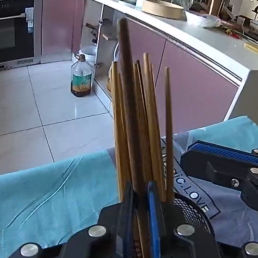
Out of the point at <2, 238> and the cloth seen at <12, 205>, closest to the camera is the point at <2, 238>.
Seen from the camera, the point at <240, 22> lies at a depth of 1.978 m.
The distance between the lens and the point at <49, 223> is 0.269 m.
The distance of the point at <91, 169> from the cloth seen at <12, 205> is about 0.140 m.
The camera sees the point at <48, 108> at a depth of 1.615 m.
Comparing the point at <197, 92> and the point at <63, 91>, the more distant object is the point at <63, 91>.
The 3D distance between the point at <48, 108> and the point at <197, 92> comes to 1.175 m.
